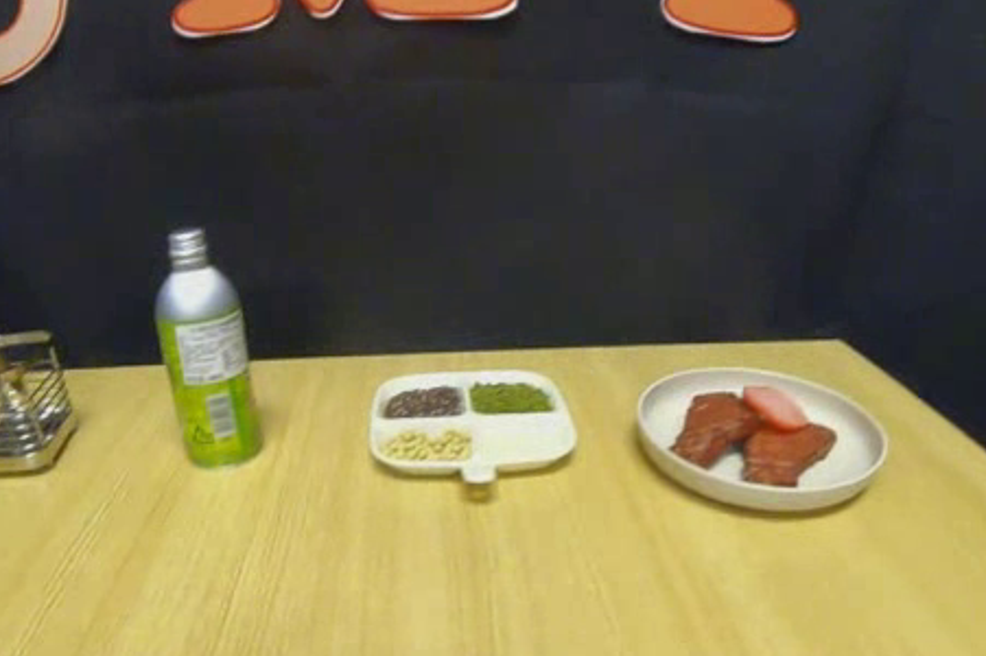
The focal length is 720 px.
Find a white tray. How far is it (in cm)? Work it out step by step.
Pixel: (510, 438)
Edges: (368, 432), (571, 422)
Apparent size = sqrt((571 - 368)**2 + (432 - 422)**2) = 203 px
Actual size ~ 16.5 cm
Distance = focal length * actual size / apparent size = 720 * 16.5 / 203 = 58.5 cm
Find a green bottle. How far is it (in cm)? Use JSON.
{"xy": [200, 311], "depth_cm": 48.8}
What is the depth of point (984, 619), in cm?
33.3
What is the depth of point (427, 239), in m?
0.75
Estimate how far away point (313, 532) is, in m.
0.47
